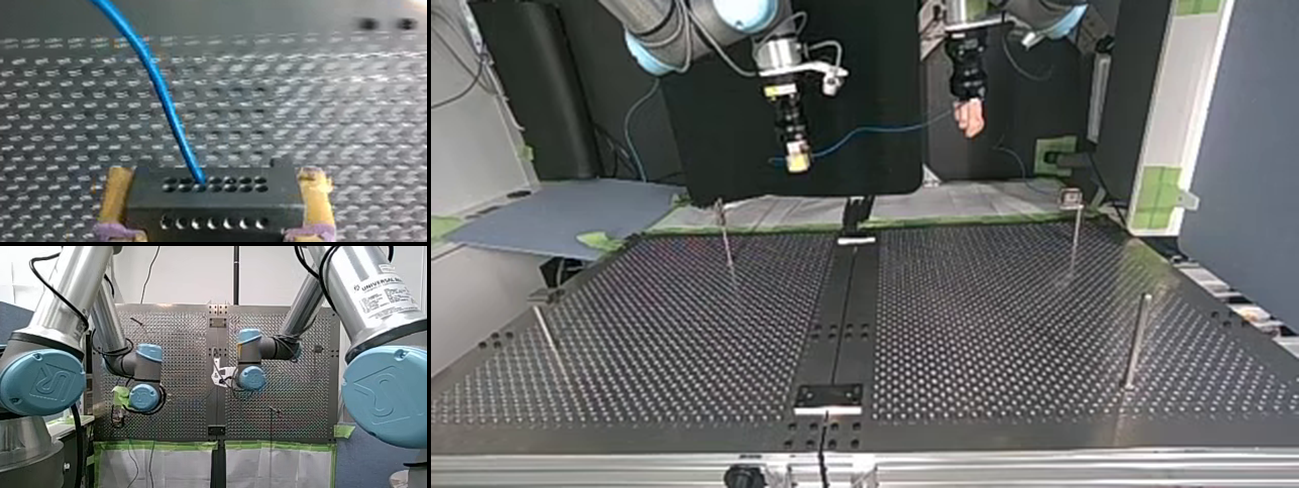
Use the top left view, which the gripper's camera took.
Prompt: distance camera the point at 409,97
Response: 0.428 m

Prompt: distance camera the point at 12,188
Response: 0.472 m

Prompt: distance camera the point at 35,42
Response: 0.428 m

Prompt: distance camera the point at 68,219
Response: 0.481 m

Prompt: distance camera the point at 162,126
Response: 0.447 m

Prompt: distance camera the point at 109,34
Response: 0.422 m

